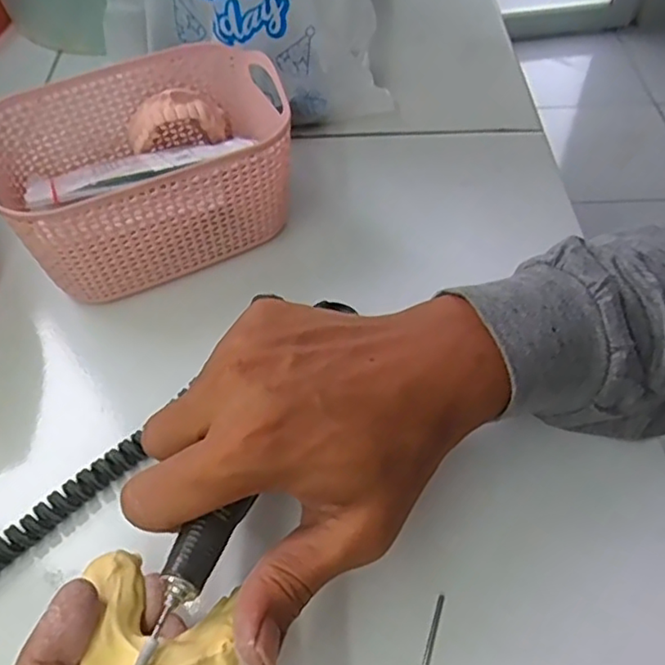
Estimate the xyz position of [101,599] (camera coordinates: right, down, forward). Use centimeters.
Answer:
(-8.3, 9.6, 22.2)

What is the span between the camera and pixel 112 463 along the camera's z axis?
305 mm

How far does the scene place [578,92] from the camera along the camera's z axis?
1796 millimetres

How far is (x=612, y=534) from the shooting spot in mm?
293

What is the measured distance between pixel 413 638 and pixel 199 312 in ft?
0.74

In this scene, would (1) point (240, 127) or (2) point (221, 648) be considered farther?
(1) point (240, 127)

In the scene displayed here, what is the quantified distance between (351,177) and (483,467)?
0.23 metres

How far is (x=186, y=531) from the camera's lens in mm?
233

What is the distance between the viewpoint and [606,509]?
298mm

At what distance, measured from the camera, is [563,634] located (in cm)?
26.8

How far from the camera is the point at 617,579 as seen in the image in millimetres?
281

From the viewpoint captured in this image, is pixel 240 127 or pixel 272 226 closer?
pixel 272 226

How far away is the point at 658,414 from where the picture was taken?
305mm

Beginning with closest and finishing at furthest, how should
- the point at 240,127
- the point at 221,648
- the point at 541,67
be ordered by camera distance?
the point at 221,648 → the point at 240,127 → the point at 541,67

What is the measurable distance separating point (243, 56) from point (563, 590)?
0.35 meters

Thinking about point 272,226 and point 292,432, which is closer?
point 292,432

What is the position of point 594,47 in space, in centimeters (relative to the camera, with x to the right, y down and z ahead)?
(75.5, -82.3, 177.3)

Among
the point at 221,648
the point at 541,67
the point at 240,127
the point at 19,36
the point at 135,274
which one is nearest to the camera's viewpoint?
the point at 221,648

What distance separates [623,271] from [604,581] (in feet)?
0.48

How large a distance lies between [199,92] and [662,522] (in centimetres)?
37.3

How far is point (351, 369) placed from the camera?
24.5 centimetres

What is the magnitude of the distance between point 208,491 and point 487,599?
0.14 metres

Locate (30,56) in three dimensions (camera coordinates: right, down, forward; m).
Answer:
(-0.265, -0.243, 0.547)
